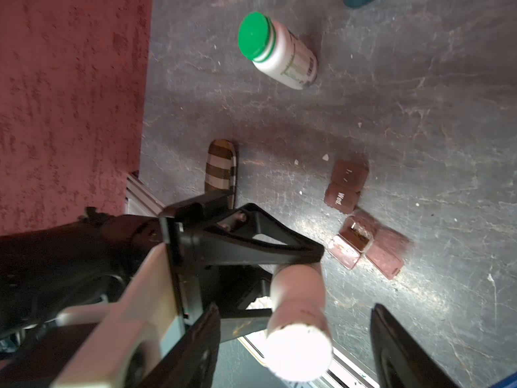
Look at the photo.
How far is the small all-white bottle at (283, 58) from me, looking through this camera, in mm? Roughly 244 mm from the viewpoint.
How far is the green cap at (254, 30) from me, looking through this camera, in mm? Roughly 224 mm from the viewpoint.
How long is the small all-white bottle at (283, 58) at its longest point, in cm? Approximately 10.8 cm.
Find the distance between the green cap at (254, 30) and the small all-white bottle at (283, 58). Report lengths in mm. The distance is about 38 mm.
